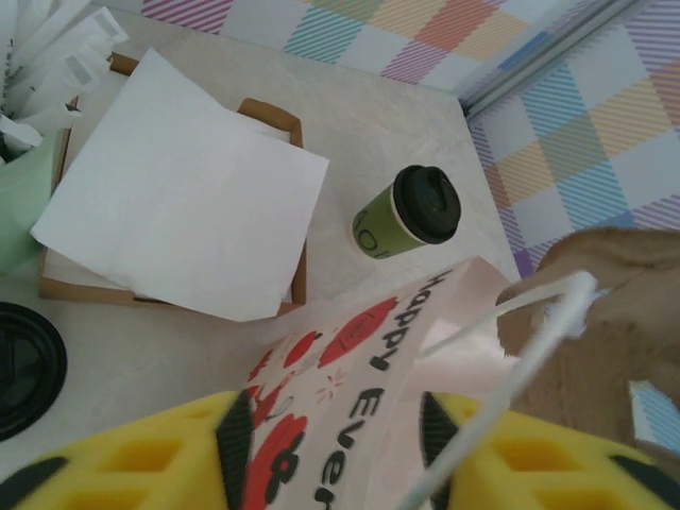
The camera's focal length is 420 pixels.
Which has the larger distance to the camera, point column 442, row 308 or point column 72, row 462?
point column 442, row 308
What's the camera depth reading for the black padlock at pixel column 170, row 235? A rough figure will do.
I don't see a black padlock.
